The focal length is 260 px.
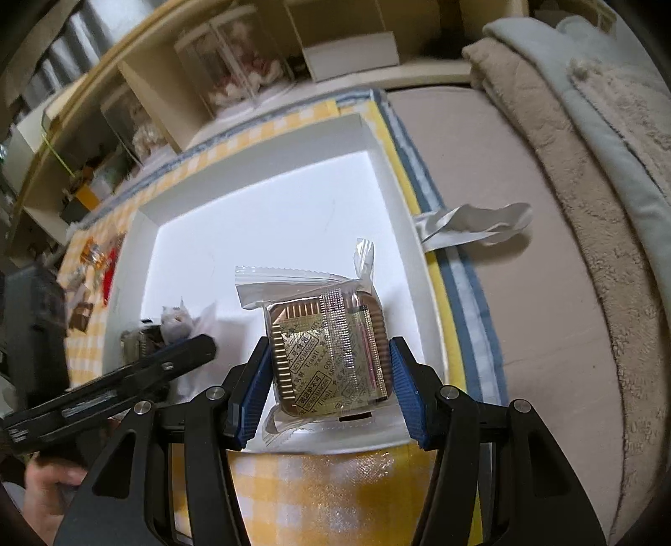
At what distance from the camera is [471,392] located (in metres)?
0.142

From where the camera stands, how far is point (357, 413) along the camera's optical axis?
98 mm

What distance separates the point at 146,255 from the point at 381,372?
32.6 cm

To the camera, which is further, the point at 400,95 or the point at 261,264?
the point at 400,95

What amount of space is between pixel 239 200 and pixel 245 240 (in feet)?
0.203

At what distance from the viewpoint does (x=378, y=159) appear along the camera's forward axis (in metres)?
0.210

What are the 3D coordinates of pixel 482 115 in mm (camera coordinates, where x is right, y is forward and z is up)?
(220, 272, 229)

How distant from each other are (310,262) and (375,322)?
0.384 feet

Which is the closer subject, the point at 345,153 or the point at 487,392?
the point at 487,392

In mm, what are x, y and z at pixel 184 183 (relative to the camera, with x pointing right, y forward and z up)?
(-176, 264, 111)

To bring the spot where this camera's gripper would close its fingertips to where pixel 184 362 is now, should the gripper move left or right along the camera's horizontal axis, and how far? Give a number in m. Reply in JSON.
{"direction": "left", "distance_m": 0.094}

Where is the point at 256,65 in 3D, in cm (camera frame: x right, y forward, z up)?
(-13.5, 34.4, 38.3)

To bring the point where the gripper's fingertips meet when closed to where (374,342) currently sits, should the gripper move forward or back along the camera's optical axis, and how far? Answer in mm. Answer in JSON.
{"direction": "back", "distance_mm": 27}

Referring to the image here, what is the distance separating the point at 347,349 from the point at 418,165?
225mm

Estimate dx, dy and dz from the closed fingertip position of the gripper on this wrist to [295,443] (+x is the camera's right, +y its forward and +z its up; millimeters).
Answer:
(-23, 5, -68)

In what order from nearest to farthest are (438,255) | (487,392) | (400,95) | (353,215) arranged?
(487,392)
(438,255)
(353,215)
(400,95)

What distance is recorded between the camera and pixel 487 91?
265 millimetres

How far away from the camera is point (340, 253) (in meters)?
0.210

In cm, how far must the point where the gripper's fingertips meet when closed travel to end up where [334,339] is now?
2.9

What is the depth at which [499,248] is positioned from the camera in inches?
7.61

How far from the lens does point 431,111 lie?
0.966 feet

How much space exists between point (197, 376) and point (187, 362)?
7.0 centimetres

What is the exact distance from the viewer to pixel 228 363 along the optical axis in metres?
0.192

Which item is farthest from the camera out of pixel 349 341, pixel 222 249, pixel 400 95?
pixel 400 95

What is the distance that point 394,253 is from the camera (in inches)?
7.77

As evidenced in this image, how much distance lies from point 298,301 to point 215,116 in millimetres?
525

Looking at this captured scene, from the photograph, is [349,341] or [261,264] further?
[261,264]
